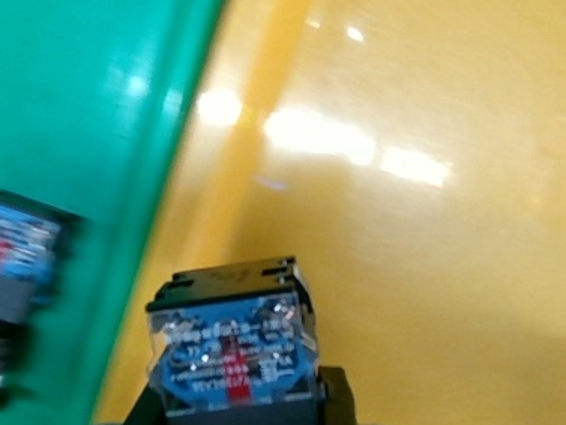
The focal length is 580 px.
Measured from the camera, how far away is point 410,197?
0.226 m

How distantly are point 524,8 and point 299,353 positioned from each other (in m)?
0.167

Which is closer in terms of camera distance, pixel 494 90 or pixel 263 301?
pixel 263 301

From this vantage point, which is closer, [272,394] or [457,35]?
[272,394]

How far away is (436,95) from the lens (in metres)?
0.223

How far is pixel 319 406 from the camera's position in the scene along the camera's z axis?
0.136 m

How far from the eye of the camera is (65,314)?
230mm

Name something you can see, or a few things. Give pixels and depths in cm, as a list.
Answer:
- yellow tray (482, 129): 22.4 cm
- button (233, 355): 13.5 cm

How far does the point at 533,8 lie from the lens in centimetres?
22.0

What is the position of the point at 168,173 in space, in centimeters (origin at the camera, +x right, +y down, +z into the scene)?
(-4.1, -1.4, 20.8)

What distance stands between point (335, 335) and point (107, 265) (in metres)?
0.092

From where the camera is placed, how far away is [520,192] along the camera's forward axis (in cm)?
22.6

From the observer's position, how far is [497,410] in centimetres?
23.4

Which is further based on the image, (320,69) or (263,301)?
(320,69)

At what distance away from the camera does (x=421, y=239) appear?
0.228 m

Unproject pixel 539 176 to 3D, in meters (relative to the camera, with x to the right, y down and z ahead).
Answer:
(0.101, -0.014, 0.225)

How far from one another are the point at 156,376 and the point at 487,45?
171 millimetres

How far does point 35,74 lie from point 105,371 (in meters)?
0.116
